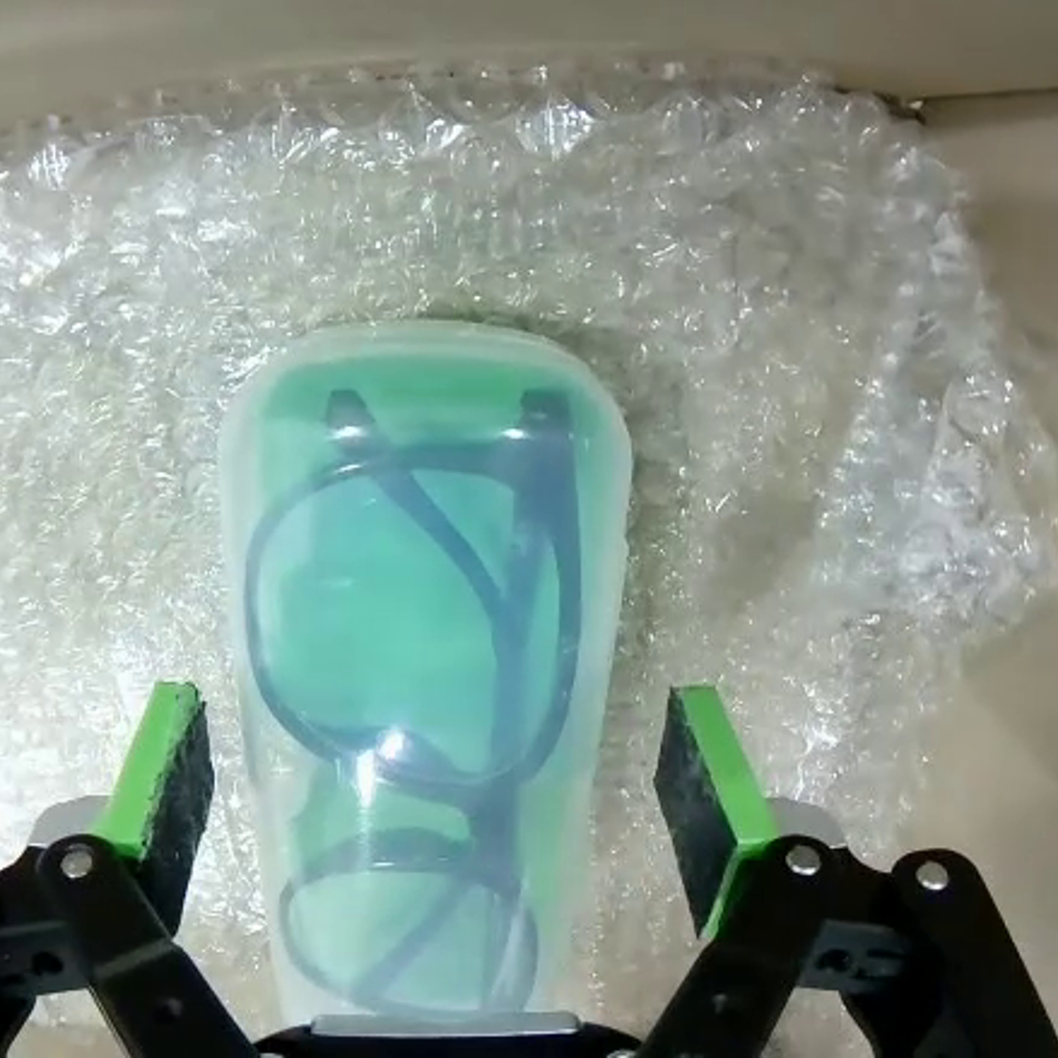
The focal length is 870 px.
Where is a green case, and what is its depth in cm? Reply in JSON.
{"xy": [418, 625], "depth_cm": 12.7}
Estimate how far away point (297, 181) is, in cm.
13.2
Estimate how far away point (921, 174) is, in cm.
11.5
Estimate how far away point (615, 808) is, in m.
0.172
